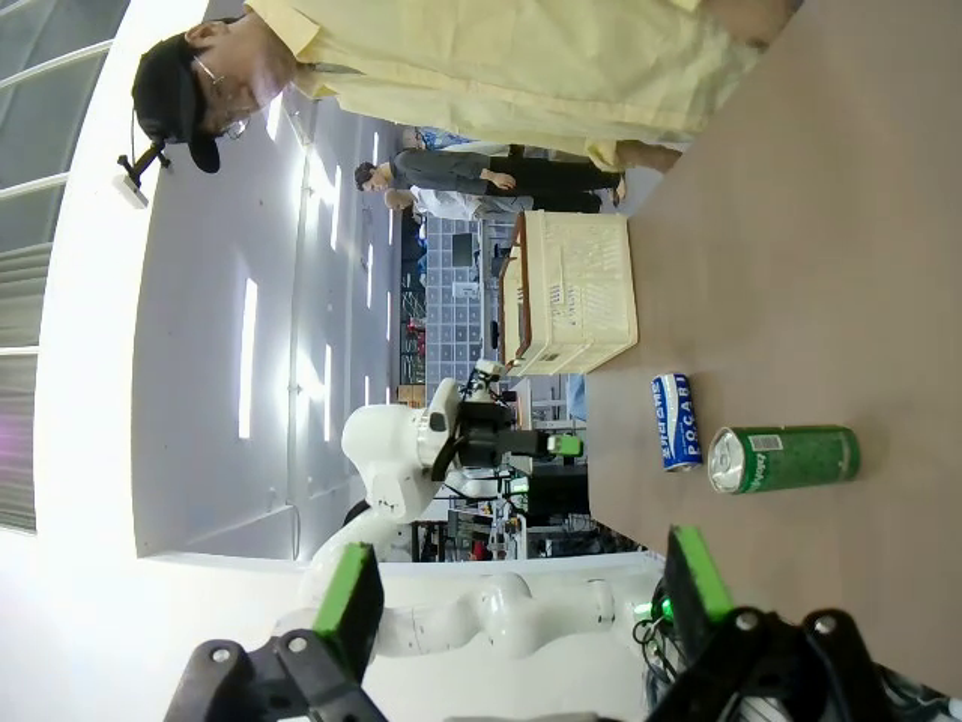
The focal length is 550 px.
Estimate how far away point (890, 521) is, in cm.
32.7
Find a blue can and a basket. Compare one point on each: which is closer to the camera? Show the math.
Blue can: at (669, 387), depth ≈ 69.8 cm
Basket: at (568, 316), depth ≈ 88.9 cm
Compare the depths: 69.8 < 88.9
Answer: blue can
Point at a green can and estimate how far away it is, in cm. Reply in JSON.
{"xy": [753, 459], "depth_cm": 35.8}
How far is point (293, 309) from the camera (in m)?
3.33
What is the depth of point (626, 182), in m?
2.81
